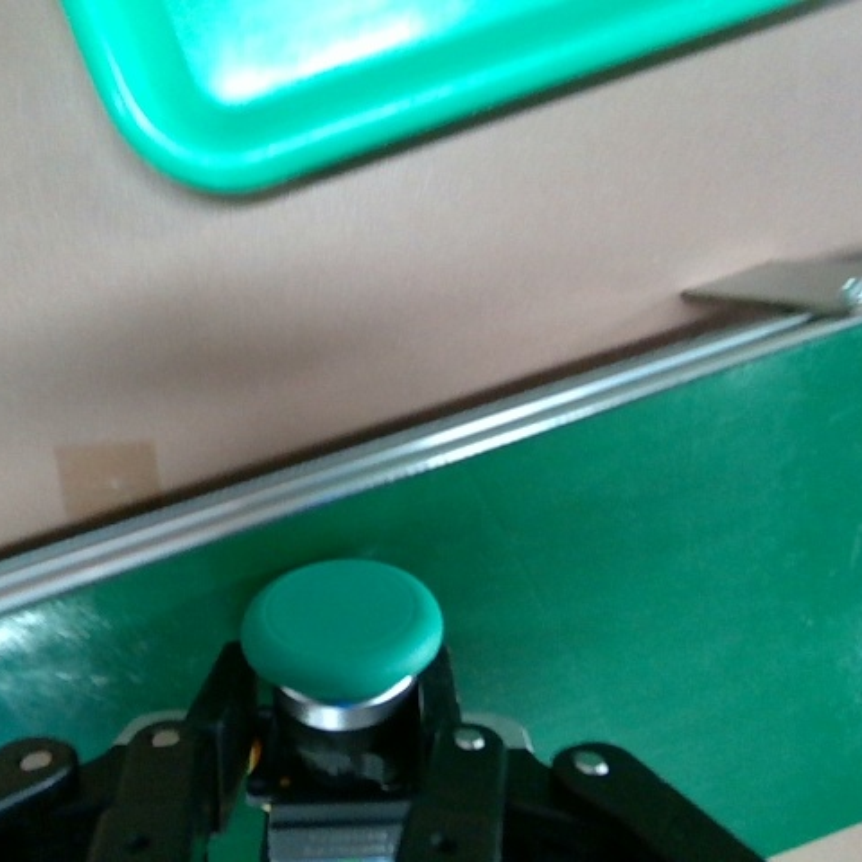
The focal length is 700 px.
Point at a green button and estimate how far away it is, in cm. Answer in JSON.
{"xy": [338, 629], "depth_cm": 13.3}
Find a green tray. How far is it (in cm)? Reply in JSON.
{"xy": [239, 94], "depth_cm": 18.6}
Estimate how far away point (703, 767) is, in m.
0.19
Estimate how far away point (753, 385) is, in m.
0.16
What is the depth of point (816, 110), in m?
0.21
